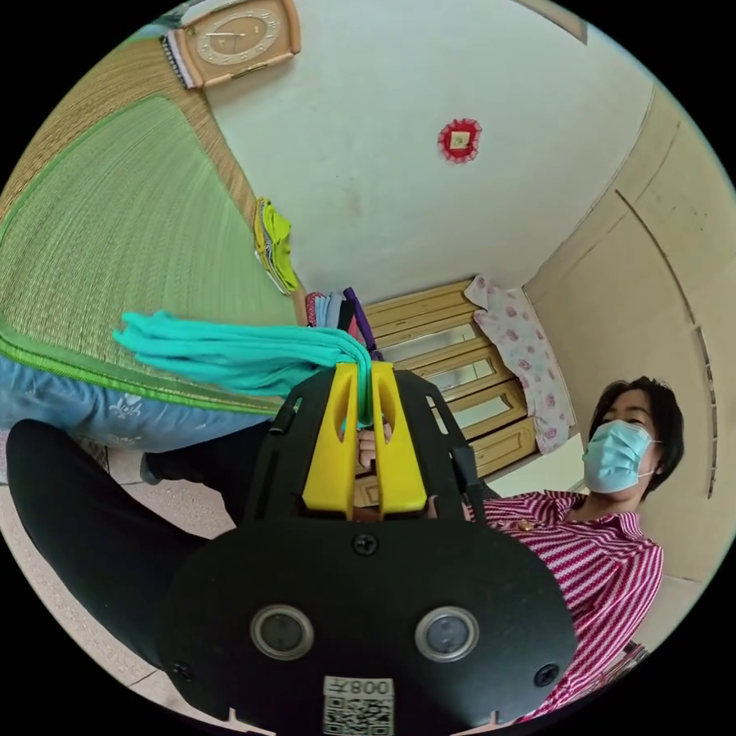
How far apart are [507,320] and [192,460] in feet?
7.629

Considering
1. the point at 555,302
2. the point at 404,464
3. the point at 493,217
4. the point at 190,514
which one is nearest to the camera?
the point at 404,464

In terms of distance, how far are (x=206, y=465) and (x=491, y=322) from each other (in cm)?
215.8

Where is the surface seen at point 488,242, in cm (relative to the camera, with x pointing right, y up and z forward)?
(99.3, 103.3, 157.8)

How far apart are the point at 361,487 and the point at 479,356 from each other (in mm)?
1439

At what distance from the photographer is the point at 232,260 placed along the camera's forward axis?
1.778 feet

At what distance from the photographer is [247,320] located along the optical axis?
57.5 centimetres

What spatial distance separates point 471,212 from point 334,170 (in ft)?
3.137

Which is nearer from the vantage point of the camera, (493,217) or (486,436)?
(493,217)

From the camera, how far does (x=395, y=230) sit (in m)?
1.273

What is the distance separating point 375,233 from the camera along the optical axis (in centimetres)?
126.3

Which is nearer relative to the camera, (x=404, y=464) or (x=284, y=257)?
(x=404, y=464)

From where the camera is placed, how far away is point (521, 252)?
1.792 metres

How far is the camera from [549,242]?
5.560ft

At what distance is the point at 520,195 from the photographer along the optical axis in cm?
110.2

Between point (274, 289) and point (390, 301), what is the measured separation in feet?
4.298

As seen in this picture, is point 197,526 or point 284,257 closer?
point 197,526

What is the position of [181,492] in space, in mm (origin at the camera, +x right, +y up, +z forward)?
(-653, -435, 572)

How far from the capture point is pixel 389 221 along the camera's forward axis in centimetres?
119.0

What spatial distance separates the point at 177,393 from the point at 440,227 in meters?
1.635

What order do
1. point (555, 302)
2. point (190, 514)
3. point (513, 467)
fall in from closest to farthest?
point (190, 514)
point (513, 467)
point (555, 302)

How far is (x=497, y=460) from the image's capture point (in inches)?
63.71

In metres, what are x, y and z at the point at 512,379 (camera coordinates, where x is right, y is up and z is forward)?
(1.262, -0.093, 1.779)
